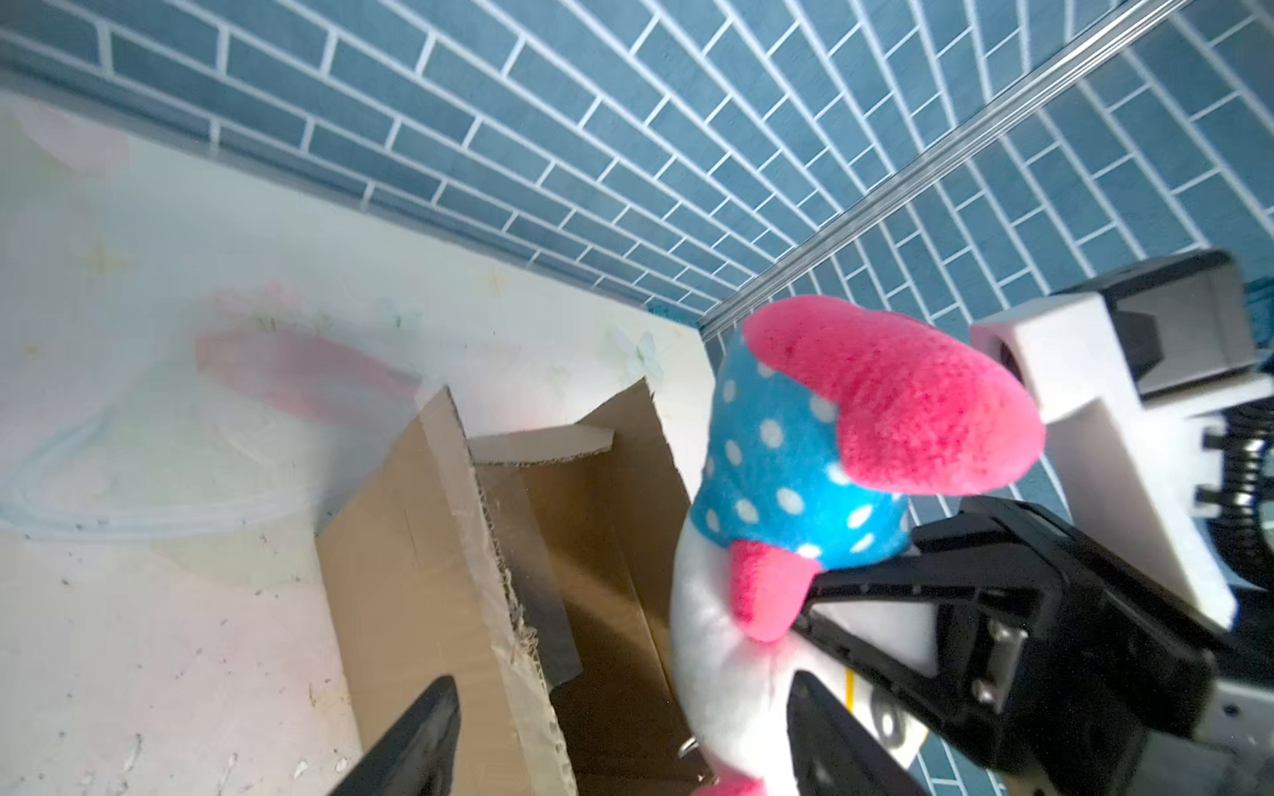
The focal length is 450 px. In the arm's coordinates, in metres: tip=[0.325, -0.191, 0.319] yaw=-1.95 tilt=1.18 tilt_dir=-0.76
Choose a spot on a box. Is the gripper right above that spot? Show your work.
Box: pixel (497, 551)
Where the gripper would land: (287, 729)
Offset right in the image ≈ 0.012 m
Offset up in the image ≈ 0.052 m
Image right, in the arm's axes = (cos(yaw), sin(yaw)) = (cos(-1.95), sin(-1.95)) = (-0.370, -0.929)
Image up, in the arm's axes = (-sin(yaw), cos(yaw)) = (0.929, -0.370)
Move = offset right * image right + offset up * image up = 0.012 * (-0.370, -0.929) + 0.052 * (0.929, -0.370) = (0.044, -0.030) m
Goal = tip + move = (0.325, -0.191) + (0.044, -0.030) = (0.369, -0.221) m
Distance to move = sqrt(0.044^2 + (-0.030)^2) = 0.053 m
Lined up (within 0.02 m)? 0.053 >= 0.02, so no
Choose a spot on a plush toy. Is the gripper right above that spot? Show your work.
Plush toy: pixel (864, 412)
Where the gripper would land: (287, 729)
Offset right in the image ≈ 0.041 m
Offset up in the image ≈ 0.059 m
Image right, in the arm's axes = (cos(yaw), sin(yaw)) = (cos(-1.95), sin(-1.95)) = (-0.370, -0.929)
Image up, in the arm's axes = (-sin(yaw), cos(yaw)) = (0.929, -0.370)
Move = offset right * image right + offset up * image up = 0.041 * (-0.370, -0.929) + 0.059 * (0.929, -0.370) = (0.040, -0.060) m
Goal = tip + move = (0.325, -0.191) + (0.040, -0.060) = (0.365, -0.251) m
Distance to move = sqrt(0.040^2 + (-0.060)^2) = 0.072 m
Lined up (within 0.02 m)? 0.072 >= 0.02, so no
